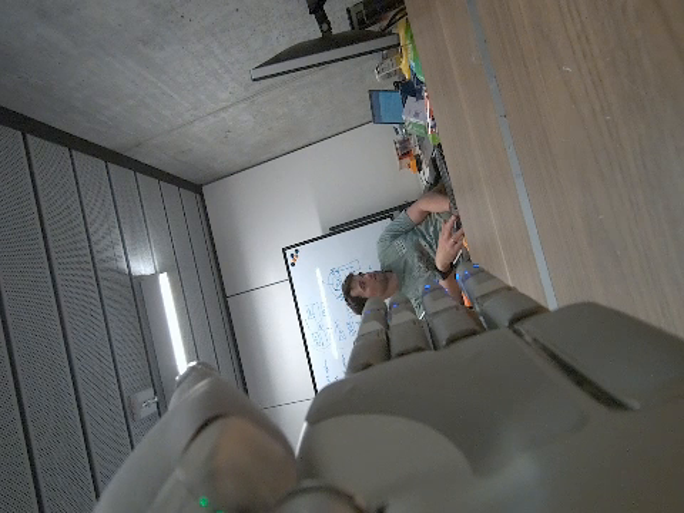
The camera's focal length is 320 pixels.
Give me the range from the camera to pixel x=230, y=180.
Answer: 2.64 m
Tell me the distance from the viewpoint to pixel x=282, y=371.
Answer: 2.48 m
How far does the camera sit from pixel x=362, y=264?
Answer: 2.15 m
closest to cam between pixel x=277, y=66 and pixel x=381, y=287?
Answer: pixel x=277, y=66
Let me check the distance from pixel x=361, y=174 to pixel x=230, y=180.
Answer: 1.09 m
